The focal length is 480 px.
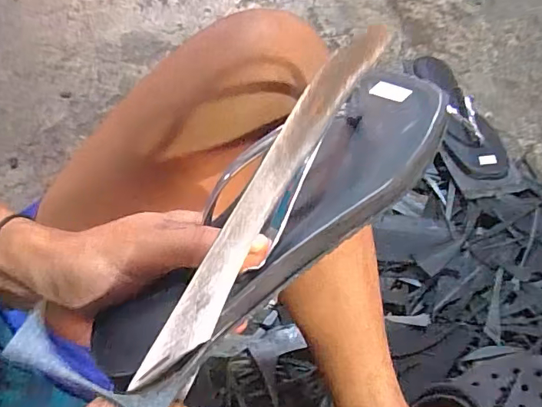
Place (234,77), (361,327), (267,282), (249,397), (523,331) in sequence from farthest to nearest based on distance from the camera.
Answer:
(523,331) → (249,397) → (361,327) → (234,77) → (267,282)

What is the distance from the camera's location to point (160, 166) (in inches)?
12.46

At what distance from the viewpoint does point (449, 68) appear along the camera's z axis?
0.806m

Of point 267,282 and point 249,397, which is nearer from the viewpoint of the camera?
point 267,282

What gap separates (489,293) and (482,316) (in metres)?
0.033

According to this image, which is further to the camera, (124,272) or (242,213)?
(124,272)

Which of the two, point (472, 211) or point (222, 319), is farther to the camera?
point (472, 211)

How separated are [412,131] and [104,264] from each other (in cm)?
17.5

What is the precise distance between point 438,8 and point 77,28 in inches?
25.13

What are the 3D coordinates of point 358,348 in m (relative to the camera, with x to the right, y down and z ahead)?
(0.072, 0.118, 0.391)

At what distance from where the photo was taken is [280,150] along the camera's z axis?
200mm

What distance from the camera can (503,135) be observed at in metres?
0.733

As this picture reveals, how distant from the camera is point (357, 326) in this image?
385mm

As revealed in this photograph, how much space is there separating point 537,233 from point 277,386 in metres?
0.405

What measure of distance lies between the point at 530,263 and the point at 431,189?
0.159 m

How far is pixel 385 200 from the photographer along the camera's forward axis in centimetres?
24.3

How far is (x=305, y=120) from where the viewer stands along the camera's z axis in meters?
0.204

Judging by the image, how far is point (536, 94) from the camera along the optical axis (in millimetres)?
771

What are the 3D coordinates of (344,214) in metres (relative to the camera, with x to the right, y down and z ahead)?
(0.036, 0.005, 0.236)

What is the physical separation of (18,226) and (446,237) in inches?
20.43

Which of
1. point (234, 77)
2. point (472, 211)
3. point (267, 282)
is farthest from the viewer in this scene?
point (472, 211)

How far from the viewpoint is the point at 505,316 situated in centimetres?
58.7

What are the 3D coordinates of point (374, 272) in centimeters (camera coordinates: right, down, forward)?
(8.1, 5.4, 37.6)
